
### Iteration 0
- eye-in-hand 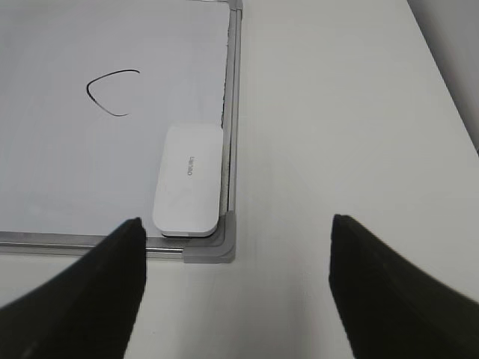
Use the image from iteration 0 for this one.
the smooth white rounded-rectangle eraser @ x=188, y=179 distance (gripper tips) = 245 mm

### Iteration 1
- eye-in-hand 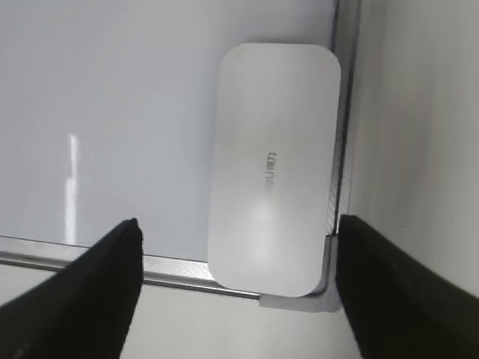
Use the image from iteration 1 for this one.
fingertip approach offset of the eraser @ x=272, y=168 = 79 mm
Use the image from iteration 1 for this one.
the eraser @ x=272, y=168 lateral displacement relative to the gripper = Right: 20 mm
